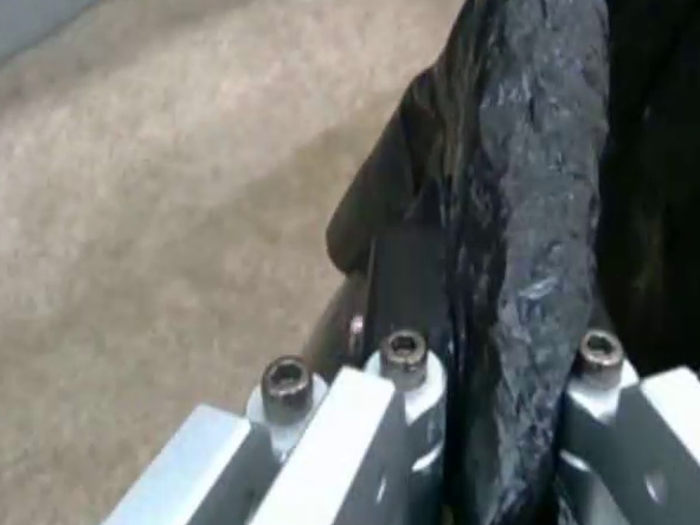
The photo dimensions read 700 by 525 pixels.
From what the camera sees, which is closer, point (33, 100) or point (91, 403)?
point (91, 403)

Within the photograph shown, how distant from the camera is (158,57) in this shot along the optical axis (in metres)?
0.450

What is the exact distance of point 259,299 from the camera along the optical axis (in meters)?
0.402

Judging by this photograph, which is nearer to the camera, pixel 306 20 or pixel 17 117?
pixel 17 117

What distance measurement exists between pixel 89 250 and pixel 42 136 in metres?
0.070

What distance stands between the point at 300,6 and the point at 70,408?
315mm

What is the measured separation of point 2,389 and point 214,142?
0.177 meters

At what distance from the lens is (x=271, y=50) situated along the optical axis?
19.39 inches

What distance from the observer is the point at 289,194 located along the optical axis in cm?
44.2

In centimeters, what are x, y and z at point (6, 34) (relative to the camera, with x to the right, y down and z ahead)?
(-21.6, -10.9, 38.8)

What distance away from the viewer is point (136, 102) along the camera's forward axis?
1.406 feet

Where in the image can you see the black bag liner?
(539, 140)

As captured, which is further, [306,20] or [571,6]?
[306,20]

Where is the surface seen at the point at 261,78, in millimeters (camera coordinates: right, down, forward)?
(-71, -112, 476)

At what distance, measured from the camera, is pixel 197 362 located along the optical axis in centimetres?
37.3

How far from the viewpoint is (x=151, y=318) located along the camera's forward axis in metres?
0.374

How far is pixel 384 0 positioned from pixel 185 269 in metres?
0.300

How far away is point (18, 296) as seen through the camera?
1.162 feet
